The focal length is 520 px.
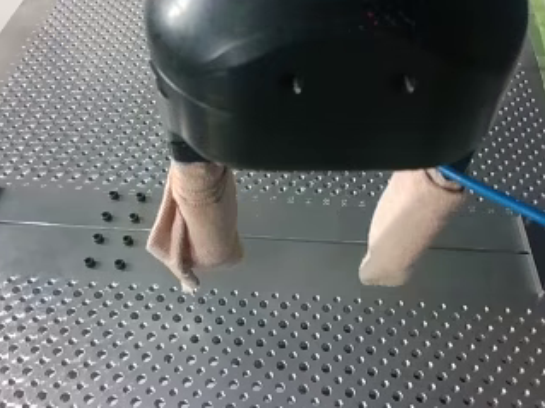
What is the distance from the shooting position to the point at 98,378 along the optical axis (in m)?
0.448

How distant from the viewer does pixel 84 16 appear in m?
0.825

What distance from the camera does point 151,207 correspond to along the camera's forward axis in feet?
1.878

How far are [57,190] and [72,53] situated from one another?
26.9cm

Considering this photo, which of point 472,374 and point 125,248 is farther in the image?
point 125,248

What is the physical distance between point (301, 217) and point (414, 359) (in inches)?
7.40

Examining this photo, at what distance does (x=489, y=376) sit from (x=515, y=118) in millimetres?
361

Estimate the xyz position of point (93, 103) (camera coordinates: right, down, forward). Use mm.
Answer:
(-235, -132, 689)

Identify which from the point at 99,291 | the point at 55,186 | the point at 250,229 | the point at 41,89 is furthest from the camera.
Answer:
the point at 41,89

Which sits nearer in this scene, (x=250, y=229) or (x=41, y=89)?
(x=250, y=229)

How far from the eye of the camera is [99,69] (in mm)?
737

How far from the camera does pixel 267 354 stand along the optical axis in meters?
0.461

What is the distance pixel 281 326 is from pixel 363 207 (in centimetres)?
17.2

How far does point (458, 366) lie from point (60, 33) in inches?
28.07

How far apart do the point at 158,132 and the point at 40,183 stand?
0.490 feet

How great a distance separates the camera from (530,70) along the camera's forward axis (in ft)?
2.411

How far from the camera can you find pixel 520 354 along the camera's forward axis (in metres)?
0.461

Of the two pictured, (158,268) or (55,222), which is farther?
(55,222)

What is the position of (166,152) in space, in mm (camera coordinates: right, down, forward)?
(-127, -62, 628)

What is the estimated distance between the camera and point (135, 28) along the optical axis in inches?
31.65

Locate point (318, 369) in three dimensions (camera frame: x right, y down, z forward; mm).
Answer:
(41, 146, 452)

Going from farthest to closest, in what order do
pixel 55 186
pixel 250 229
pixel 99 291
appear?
pixel 55 186 → pixel 250 229 → pixel 99 291

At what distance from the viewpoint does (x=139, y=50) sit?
2.512 feet
